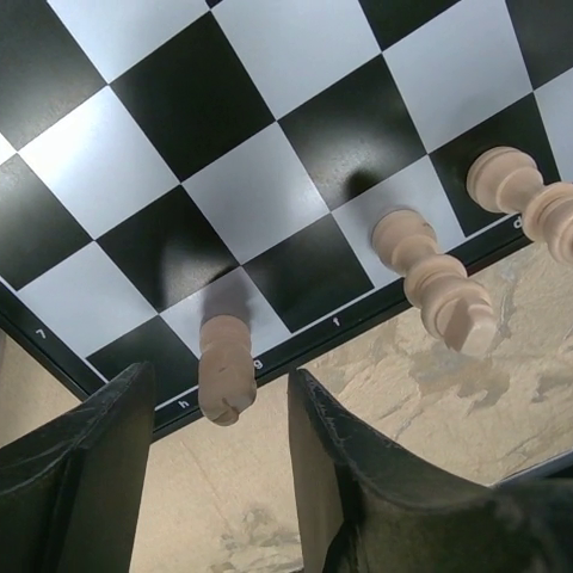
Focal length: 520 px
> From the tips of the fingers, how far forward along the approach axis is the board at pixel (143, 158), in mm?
41 millimeters.
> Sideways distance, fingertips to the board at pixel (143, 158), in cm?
Left 2.1 centimeters.
